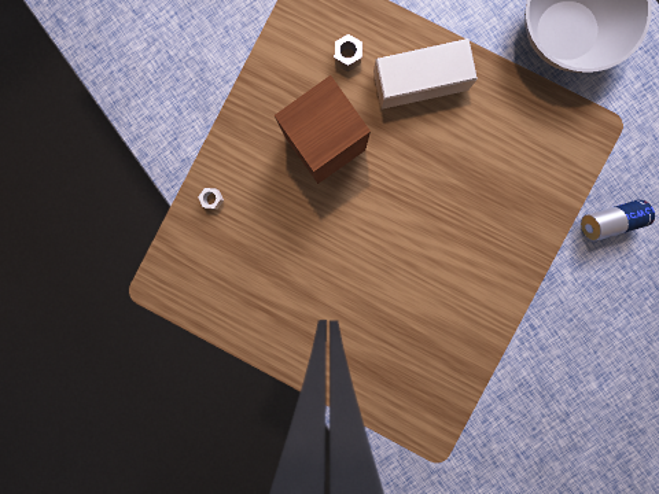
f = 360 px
straight-line distance the battery at (617, 220) to the nut at (205, 198) (cm): 38.5
the bowl at (586, 32) distance to camera (cm): 34.6
the surface at (589, 316) ↔ the block at (424, 73) distance (cm): 28.1
distance camera to the cube at (324, 129) (cm): 29.8
